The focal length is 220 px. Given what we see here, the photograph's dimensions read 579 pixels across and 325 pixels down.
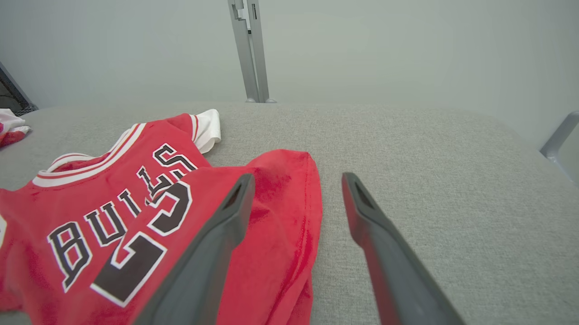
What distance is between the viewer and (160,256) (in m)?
0.16

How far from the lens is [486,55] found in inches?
22.17

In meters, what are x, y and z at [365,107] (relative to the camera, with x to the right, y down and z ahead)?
(0.138, -0.099, 0.408)

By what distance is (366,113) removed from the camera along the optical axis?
0.38 m

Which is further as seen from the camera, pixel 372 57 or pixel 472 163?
pixel 372 57

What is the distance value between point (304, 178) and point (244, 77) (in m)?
0.56

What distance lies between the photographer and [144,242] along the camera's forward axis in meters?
0.16

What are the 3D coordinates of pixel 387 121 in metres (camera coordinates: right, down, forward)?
(0.159, -0.065, 0.362)

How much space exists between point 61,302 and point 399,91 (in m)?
0.77

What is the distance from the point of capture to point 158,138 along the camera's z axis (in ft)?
0.85

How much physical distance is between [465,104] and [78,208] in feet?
2.91

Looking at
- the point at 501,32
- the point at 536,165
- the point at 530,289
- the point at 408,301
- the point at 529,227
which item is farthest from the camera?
the point at 501,32

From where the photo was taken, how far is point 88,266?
175 mm

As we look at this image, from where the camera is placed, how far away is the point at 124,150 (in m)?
0.29

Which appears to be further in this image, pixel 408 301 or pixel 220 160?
pixel 220 160

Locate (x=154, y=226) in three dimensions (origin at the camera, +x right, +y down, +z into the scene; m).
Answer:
(-0.105, 0.051, 0.172)

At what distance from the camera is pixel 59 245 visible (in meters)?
0.18

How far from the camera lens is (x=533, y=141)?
27.33 inches

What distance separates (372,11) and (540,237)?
0.56 metres

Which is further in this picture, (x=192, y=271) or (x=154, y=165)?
(x=154, y=165)

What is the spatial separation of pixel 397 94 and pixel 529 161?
43.1 cm

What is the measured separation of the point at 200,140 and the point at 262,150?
8.5 cm

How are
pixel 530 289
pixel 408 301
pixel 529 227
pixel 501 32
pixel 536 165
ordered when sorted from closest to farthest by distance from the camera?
pixel 408 301 < pixel 530 289 < pixel 529 227 < pixel 536 165 < pixel 501 32
